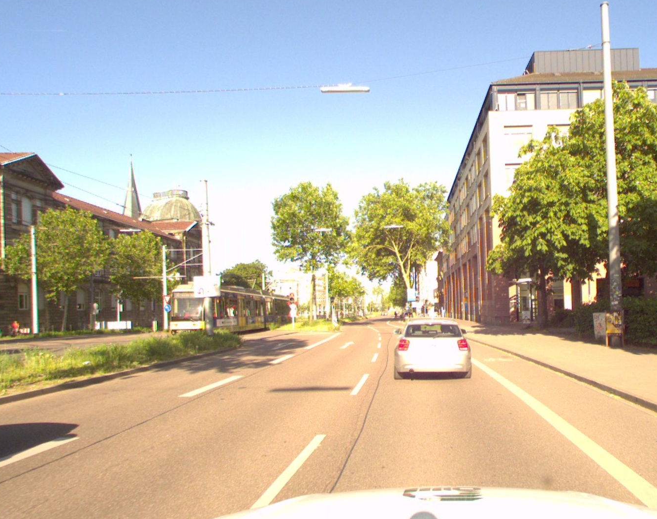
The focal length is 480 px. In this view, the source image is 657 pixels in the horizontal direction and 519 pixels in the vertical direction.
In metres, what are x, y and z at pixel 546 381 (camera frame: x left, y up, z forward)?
(-4.68, -2.56, 9.36)

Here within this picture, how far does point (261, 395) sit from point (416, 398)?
303 centimetres

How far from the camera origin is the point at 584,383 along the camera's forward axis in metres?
8.79

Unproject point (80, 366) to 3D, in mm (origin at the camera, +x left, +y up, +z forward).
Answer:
(6385, -2905, 14379)

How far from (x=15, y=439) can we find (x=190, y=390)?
3.74 m

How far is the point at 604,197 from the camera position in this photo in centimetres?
1782

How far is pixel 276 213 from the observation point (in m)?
46.6

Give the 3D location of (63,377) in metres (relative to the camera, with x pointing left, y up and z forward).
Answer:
(5.88, -2.74, 12.46)

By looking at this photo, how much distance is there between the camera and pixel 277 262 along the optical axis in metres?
52.0

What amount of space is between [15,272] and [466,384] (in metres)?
52.7

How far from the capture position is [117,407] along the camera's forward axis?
8.94 meters

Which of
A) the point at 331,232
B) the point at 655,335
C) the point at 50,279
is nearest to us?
the point at 655,335

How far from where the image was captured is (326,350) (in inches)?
786

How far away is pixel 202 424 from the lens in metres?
7.15

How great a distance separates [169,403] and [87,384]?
358 centimetres

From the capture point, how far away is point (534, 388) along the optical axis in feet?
28.1

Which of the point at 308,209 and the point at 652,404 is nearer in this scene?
the point at 652,404

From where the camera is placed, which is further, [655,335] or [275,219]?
[275,219]

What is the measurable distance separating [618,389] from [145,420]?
767cm

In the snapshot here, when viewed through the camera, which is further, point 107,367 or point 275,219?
point 275,219

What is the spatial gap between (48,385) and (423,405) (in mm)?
8166

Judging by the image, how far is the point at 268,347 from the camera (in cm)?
2259

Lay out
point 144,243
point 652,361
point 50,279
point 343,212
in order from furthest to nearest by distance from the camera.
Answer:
point 144,243 > point 50,279 > point 343,212 > point 652,361
